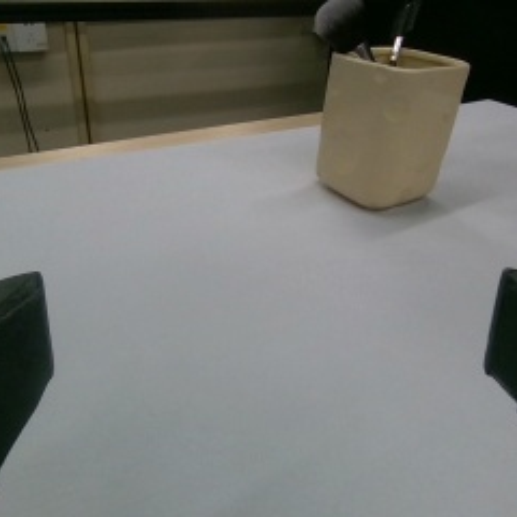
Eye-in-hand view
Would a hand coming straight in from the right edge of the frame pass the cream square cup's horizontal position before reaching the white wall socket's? yes
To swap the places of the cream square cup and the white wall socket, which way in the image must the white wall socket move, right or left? right
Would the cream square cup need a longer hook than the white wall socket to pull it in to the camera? no
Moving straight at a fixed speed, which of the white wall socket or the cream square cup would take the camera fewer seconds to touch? the cream square cup
